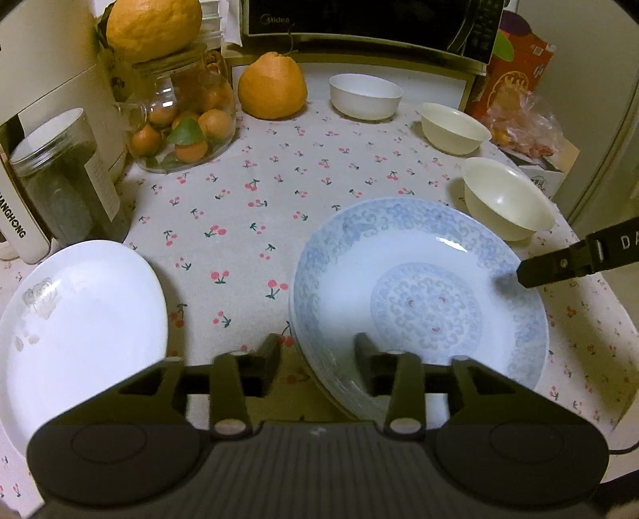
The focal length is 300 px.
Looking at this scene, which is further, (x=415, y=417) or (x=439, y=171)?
(x=439, y=171)

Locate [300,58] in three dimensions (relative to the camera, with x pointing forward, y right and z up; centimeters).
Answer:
(39.0, -2.6, 34.2)

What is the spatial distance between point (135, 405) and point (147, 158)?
30.3cm

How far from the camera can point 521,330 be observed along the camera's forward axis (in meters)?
0.168

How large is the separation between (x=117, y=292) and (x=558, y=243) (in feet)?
1.488

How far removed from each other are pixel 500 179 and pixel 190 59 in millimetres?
361

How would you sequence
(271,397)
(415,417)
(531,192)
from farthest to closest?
1. (531,192)
2. (271,397)
3. (415,417)

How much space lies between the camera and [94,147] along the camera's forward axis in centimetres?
16.5

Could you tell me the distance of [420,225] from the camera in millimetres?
223

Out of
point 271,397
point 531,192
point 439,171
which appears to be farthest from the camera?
point 439,171

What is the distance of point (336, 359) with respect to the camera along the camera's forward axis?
0.164 metres

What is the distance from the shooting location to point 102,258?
184 mm

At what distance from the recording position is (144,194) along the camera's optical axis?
0.853ft

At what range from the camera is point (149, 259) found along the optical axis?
0.213 m

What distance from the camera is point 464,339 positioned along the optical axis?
0.176 meters

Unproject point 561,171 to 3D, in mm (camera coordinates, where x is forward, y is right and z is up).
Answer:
(598, 699, 283)

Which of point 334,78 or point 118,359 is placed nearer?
point 118,359

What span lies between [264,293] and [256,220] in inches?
2.87

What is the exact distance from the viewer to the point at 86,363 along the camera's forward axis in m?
0.155

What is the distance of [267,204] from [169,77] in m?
0.172

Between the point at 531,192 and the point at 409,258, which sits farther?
the point at 531,192

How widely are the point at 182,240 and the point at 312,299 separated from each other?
0.415 feet

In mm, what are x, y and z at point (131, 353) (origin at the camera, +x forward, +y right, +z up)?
(164, -123, -55)
